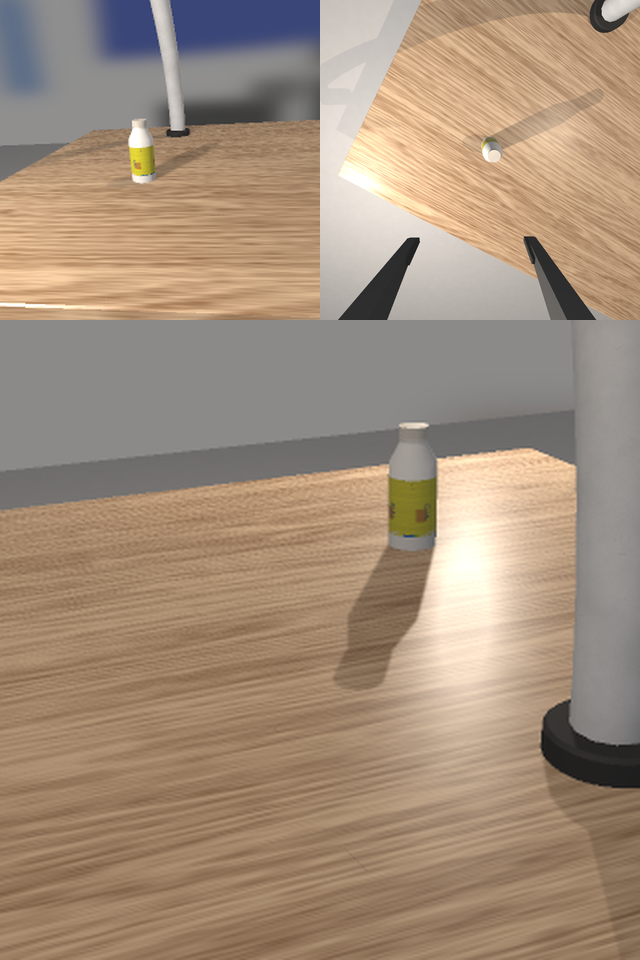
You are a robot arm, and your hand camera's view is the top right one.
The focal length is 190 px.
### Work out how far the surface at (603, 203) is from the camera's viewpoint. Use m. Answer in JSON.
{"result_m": 0.616}

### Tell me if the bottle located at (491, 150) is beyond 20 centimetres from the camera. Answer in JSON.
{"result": true}

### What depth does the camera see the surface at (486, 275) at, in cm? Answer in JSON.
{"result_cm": 184.4}

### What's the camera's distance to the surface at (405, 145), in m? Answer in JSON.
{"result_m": 0.550}

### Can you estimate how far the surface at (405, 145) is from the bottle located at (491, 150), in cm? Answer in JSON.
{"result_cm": 27.3}

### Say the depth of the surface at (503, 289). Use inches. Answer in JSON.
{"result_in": 74.7}

